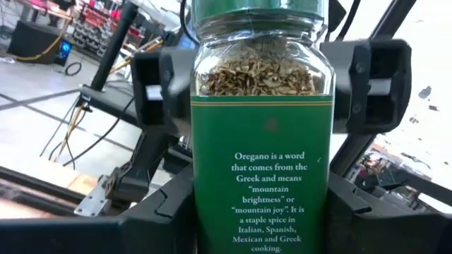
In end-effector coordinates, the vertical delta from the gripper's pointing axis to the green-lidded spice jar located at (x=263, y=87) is 44 millimetres up.
